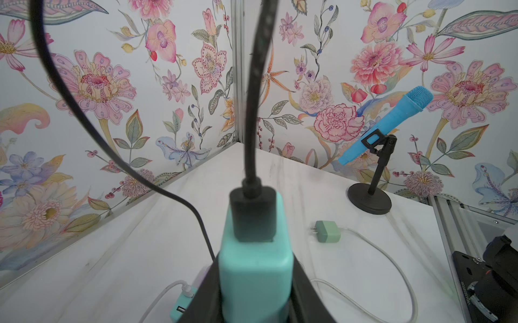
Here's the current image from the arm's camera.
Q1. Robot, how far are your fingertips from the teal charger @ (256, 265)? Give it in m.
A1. 0.035

